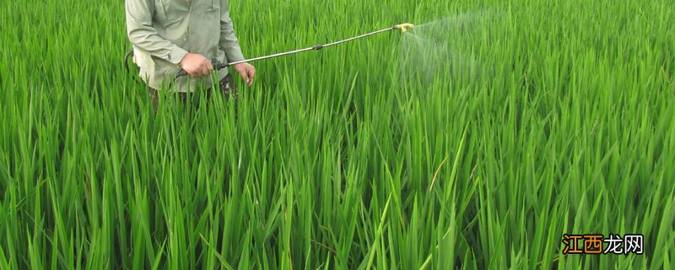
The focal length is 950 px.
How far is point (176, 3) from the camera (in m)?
3.901
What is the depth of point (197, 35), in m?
3.961
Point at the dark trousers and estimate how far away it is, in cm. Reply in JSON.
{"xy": [223, 87], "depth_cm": 414.9}
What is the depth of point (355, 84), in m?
4.141
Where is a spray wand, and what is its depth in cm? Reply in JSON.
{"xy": [315, 47], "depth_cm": 397.0}
